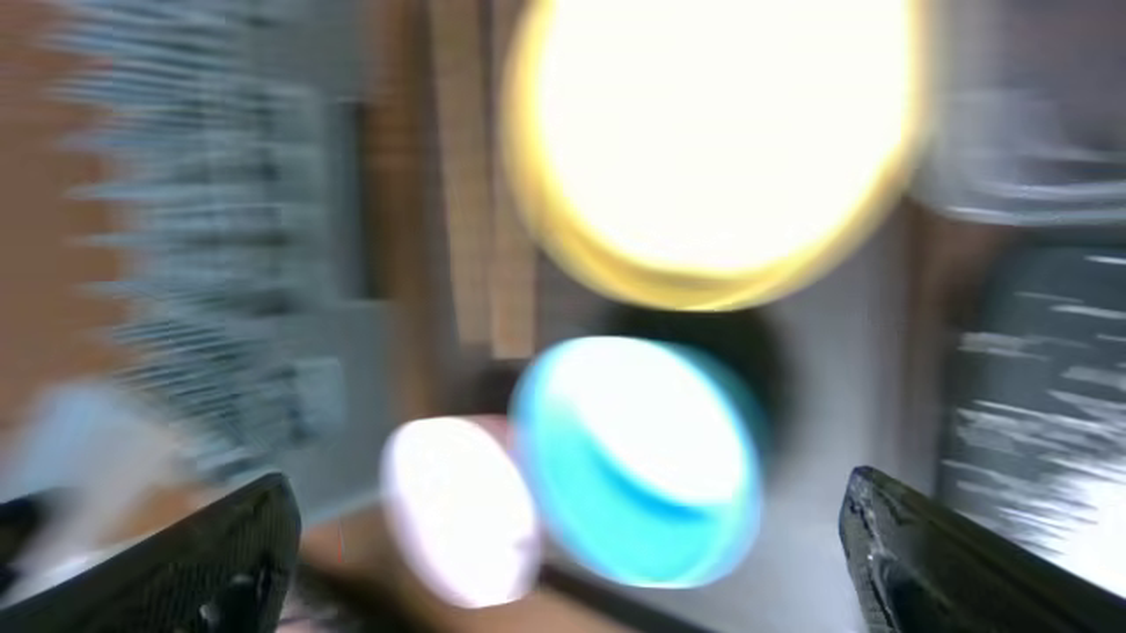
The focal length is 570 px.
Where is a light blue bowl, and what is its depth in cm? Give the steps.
Location: (651, 538)
Opposite edges: (519, 462), (759, 462)
Size in pixels = 759 - 519 = 240 px
Real size: about 12.3 cm
Distance = focal length * real size / size in pixels = 570 * 12.3 / 240 = 29.2 cm
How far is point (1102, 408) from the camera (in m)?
0.192
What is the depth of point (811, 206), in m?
0.237
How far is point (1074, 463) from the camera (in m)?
0.198
